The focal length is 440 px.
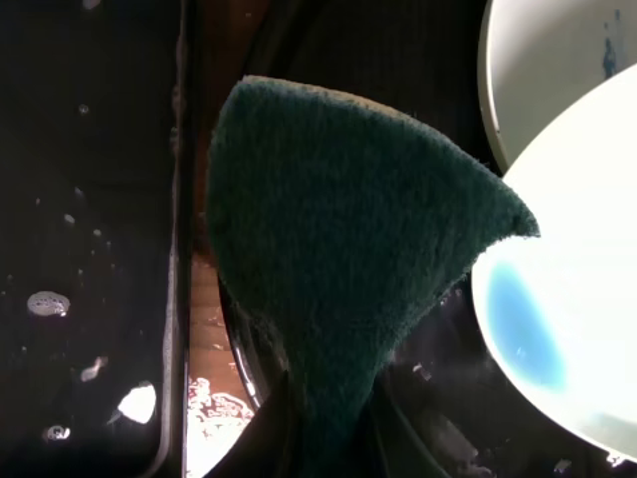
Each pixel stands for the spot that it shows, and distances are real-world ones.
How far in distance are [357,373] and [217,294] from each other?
0.355 feet

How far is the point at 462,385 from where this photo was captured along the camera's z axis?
20.0 centimetres

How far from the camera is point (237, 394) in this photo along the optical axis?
0.591 ft

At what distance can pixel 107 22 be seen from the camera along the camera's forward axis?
0.155 meters

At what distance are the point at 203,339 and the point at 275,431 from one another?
11.4 centimetres

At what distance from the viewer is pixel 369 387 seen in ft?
0.251

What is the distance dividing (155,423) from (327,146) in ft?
0.490

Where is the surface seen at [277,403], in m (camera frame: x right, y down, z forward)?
(-0.007, 0.028, 0.074)

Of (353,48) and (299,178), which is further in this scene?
(353,48)

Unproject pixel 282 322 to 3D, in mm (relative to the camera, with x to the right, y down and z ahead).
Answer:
(-6, 15, 76)

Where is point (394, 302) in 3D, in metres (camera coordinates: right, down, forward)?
(0.013, 0.011, 0.074)

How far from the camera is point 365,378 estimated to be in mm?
75

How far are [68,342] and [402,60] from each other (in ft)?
0.563

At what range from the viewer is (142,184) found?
16.3 cm

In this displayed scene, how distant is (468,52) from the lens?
18.5 cm

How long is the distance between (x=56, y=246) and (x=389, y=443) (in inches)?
5.70

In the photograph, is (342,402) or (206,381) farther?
(206,381)

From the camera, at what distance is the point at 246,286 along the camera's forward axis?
3.07 inches

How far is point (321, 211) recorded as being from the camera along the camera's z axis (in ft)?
0.239

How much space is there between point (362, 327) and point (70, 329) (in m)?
0.134

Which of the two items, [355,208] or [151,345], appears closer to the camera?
[355,208]
